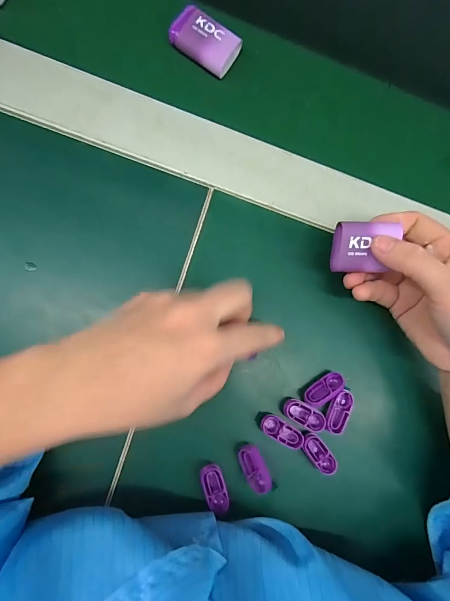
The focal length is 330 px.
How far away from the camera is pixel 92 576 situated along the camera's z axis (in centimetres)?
16.3

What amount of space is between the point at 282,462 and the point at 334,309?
0.127 m

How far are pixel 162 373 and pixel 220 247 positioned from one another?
4.83 inches

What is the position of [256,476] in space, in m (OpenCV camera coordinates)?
(0.023, 0.128, 0.239)

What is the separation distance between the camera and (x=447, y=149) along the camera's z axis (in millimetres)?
310

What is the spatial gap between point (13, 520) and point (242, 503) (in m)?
0.148

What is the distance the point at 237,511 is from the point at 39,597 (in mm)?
133

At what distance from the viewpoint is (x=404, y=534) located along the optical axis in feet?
0.858

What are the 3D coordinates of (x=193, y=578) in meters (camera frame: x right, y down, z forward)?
(-0.015, 0.136, 0.159)

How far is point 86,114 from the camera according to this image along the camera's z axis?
10.08 inches

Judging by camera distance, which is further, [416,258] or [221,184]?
[221,184]

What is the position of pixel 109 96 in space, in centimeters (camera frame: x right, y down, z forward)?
(-8.7, -15.3, 25.8)

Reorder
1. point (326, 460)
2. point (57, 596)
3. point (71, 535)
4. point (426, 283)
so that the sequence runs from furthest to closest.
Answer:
point (326, 460)
point (426, 283)
point (71, 535)
point (57, 596)

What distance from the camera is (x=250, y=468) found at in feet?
0.791

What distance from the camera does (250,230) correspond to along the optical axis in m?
0.266

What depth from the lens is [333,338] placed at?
0.266m

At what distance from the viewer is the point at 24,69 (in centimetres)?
24.9

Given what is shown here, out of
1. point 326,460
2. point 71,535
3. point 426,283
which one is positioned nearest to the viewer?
point 71,535

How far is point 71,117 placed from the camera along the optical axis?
255mm

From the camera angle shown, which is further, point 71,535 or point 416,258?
point 416,258

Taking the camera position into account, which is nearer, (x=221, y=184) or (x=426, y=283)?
(x=426, y=283)

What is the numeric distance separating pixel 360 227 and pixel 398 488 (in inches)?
8.41

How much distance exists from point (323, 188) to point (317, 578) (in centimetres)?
26.2
